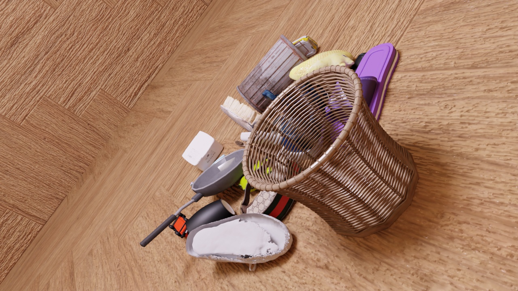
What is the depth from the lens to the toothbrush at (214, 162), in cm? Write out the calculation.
Edge pixels: (190, 185), (224, 154)
Actual size across the view ≈ 14.3 cm
Size in the image = √((224 - 190)² + (185 - 154)²) = 46 px
Focal length ≈ 370 px
Depth = focal length · actual size / size in the image = 370 · 14.3 / 46 = 115.0 cm
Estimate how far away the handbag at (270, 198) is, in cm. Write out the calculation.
Edge pixels: (239, 184), (291, 208)
Actual size across the view ≈ 12.5 cm
Size in the image = √((291 - 239)² + (208 - 184)²) = 57 px
Depth = focal length · actual size / size in the image = 370 · 12.5 / 57 = 81.1 cm
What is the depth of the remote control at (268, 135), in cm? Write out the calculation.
Edge pixels: (240, 134), (282, 138)
Actual size across the view ≈ 10.8 cm
Size in the image = √((282 - 240)² + (138 - 134)²) = 42 px
Depth = focal length · actual size / size in the image = 370 · 10.8 / 42 = 95.1 cm
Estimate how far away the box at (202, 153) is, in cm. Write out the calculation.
Edge pixels: (211, 136), (190, 164)
Actual size across the view ≈ 11.4 cm
Size in the image = √((211 - 190)² + (164 - 136)²) = 35 px
Depth = focal length · actual size / size in the image = 370 · 11.4 / 35 = 120.5 cm
